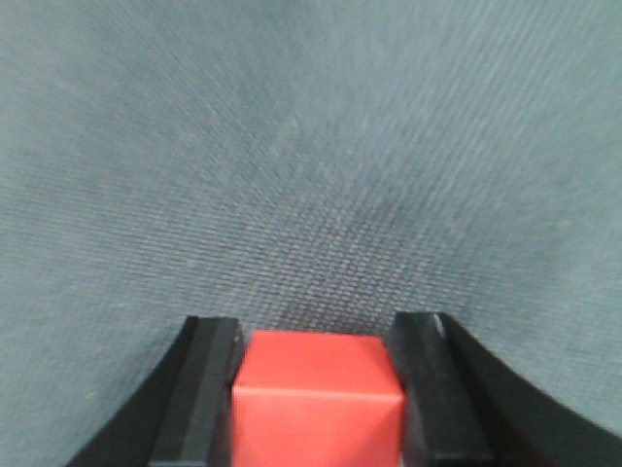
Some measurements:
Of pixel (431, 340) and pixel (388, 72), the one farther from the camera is pixel (388, 72).
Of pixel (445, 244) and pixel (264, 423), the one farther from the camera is pixel (445, 244).
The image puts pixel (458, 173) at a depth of 5 inches.
